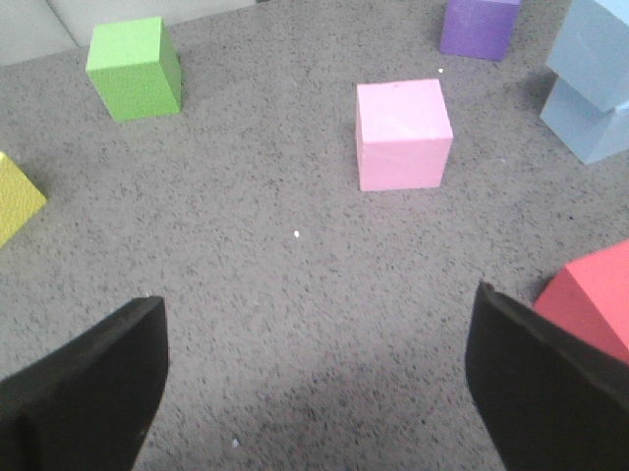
**Question:** How far apart are point x=392, y=166 and point x=519, y=377 in real space, point to point, in centimetres?
**Answer:** 27.7

**Question:** What's the range from the camera to point x=519, y=377, in centimetres?
**Answer:** 8.7

**Question:** Let me know the depth of point x=417, y=159. [centimetres]
**Answer:** 35.0

**Question:** How much depth separates point x=41, y=392 from point x=392, y=166, in centimetres?
**Answer:** 29.0

**Question:** Tell me the distance from the camera to point x=474, y=103. [centimetres]
**Answer:** 42.9

**Question:** I'd like the distance from the camera to point x=81, y=349. [centimetres]
**Answer:** 7.9

**Question:** What's the z-distance of point x=269, y=194 from the camera, in centimetres?
**Answer:** 38.7

